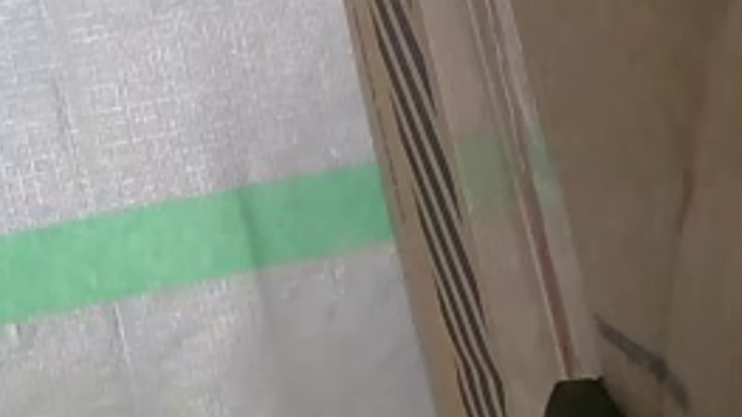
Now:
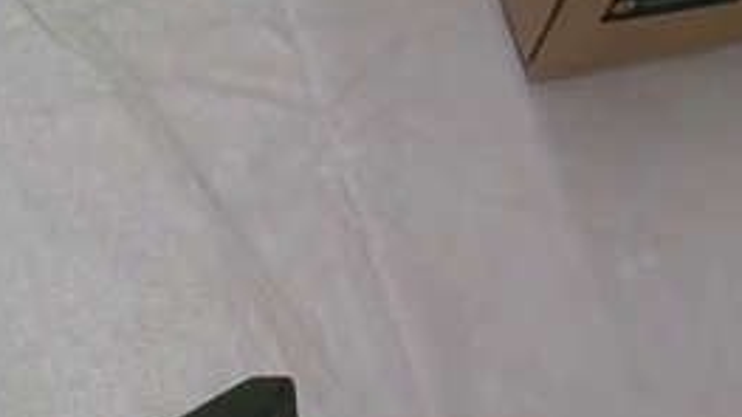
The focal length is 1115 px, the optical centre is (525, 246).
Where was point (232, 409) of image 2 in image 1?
on the gripper
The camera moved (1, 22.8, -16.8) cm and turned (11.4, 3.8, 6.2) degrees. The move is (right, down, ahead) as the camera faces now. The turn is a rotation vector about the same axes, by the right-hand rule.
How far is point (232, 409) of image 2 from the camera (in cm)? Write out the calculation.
Same point in image 1: it moves with the camera, so can't triangulate
Depth ≈ 9.5 cm
